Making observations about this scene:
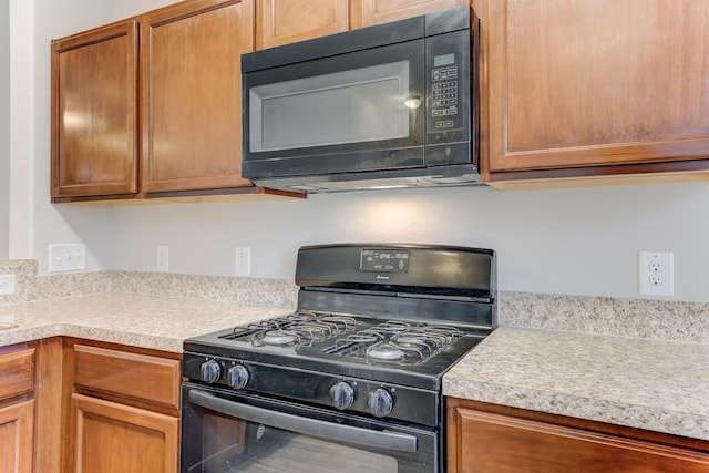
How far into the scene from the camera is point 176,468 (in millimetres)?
1311

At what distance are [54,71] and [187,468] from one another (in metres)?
1.77

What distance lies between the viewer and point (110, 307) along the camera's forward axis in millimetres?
1865

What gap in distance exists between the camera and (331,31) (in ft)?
4.74

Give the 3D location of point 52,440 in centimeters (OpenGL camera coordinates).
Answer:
(-99, -67, -154)

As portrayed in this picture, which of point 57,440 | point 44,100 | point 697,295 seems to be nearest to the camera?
point 697,295

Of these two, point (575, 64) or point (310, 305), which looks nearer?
point (575, 64)

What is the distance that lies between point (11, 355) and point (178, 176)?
0.77m

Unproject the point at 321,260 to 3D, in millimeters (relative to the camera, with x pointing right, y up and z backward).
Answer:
(-119, -89, -1714)

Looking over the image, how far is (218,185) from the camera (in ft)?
5.45

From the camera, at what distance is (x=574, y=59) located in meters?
1.14

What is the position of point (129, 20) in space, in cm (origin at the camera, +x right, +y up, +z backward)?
(-88, 85, -184)

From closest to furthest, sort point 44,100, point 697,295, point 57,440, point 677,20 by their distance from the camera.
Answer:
1. point 677,20
2. point 697,295
3. point 57,440
4. point 44,100

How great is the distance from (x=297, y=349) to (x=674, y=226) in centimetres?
107

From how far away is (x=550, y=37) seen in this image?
117cm

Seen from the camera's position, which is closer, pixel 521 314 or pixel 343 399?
pixel 343 399

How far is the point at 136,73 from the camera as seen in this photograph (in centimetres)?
184

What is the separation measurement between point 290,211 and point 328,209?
0.17 metres

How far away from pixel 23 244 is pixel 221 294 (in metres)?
0.87

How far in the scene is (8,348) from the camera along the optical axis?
143cm

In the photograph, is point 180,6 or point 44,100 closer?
point 180,6

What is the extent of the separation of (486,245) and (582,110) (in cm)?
53

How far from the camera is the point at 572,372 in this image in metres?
1.00
